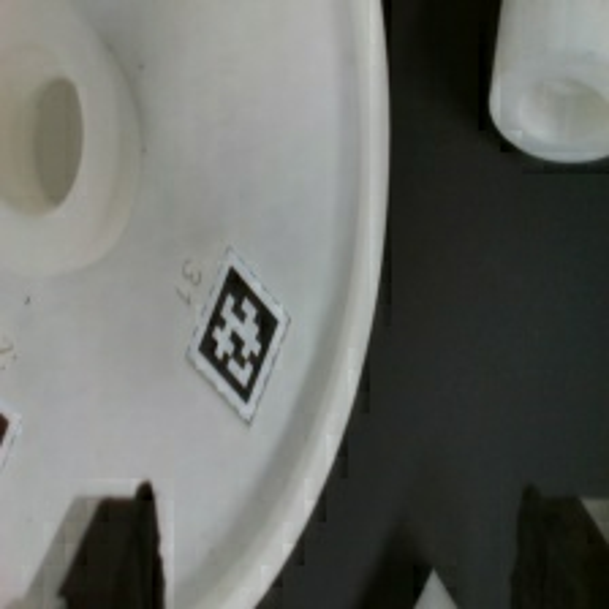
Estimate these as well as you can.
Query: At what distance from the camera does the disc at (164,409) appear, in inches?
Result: 5.7 in
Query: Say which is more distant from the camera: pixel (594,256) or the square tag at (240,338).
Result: pixel (594,256)
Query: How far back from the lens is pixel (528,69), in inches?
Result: 5.0 in
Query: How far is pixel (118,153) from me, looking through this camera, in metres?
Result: 0.129 m
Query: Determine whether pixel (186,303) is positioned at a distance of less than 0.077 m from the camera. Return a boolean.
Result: false
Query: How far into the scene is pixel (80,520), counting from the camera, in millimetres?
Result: 74 mm
